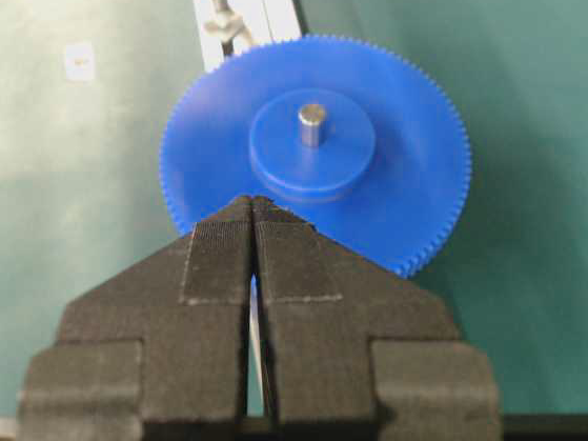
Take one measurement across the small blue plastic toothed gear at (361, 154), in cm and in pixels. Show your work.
Real size ≈ 14.3 cm
Endpoints: (171, 117), (469, 176)
Size in pixels = √((469 - 171)² + (176 - 117)²) = 304 px
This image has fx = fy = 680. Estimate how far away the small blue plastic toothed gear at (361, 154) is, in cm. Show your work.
Distance = focal length · real size / size in pixels = 680 · 14.3 / 304 = 32.0 cm
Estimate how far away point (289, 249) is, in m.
0.12
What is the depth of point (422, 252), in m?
0.29
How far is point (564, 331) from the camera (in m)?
0.32
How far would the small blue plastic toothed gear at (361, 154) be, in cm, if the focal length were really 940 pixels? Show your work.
Distance = focal length · real size / size in pixels = 940 · 14.3 / 304 = 44.2 cm
